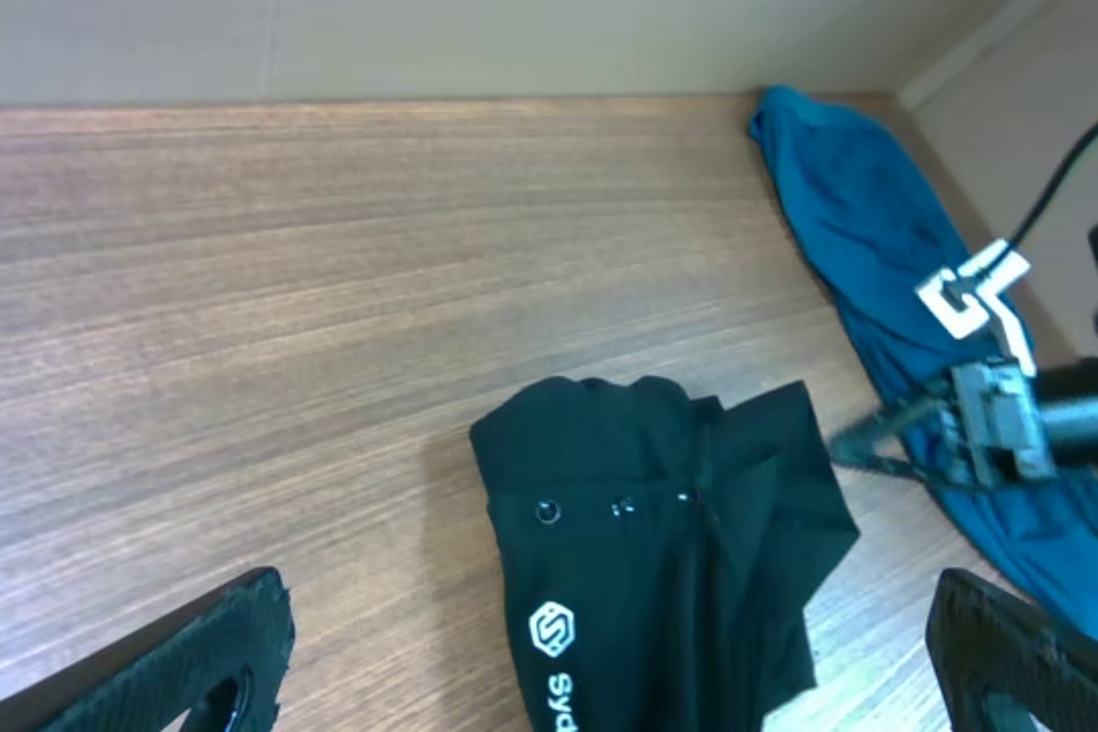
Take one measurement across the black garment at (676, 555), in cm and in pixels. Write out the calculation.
Real span ≈ 18.9 cm
Edge pixels: (501, 555), (844, 555)
Apparent span = 844 - 501 = 343 px
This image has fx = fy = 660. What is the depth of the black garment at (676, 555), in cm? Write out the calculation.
Depth = focal length × real span / apparent span = 660 × 18.9 / 343 = 36.4 cm
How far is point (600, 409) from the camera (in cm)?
37.3
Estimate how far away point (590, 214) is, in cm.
51.0
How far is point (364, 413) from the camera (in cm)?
36.4
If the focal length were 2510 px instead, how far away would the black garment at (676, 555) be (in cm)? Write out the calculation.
Depth = focal length × real span / apparent span = 2510 × 18.9 / 343 = 138.3 cm
